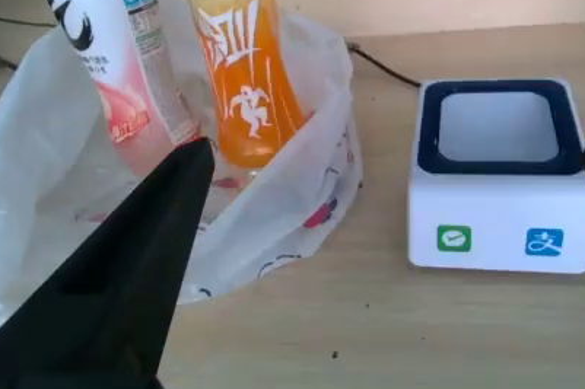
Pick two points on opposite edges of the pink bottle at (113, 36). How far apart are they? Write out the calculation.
Real size: about 6.0 cm
Opposite edges: (78, 52), (158, 16)
Size in pixels = sqrt((158 - 78)^2 + (52 - 16)^2) = 88 px
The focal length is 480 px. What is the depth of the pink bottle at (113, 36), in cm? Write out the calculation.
Distance = focal length * real size / size in pixels = 480 * 6.0 / 88 = 32.7 cm
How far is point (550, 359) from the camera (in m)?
0.242
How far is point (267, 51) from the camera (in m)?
0.332
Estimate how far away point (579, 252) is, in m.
0.270
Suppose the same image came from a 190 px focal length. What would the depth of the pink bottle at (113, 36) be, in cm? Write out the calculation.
Distance = focal length * real size / size in pixels = 190 * 6.0 / 88 = 13.0 cm
